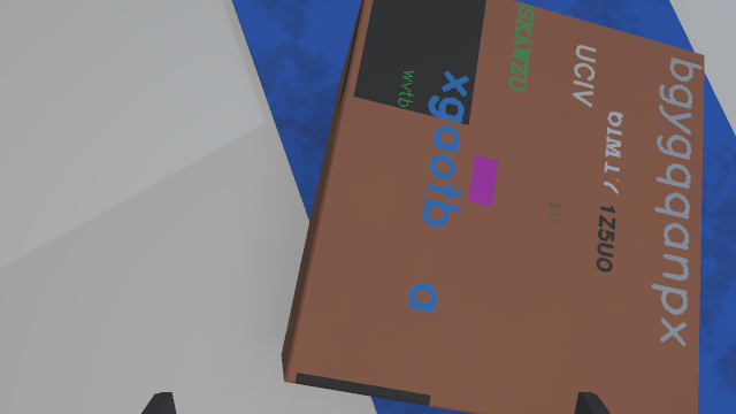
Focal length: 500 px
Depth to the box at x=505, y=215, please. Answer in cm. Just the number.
16.4
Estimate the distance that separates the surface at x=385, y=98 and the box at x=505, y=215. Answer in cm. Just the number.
5.6
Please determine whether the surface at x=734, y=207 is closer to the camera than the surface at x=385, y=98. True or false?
False
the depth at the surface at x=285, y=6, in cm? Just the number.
27.2
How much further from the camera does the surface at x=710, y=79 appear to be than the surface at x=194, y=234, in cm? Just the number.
7.6
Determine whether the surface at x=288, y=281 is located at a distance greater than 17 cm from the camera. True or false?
True
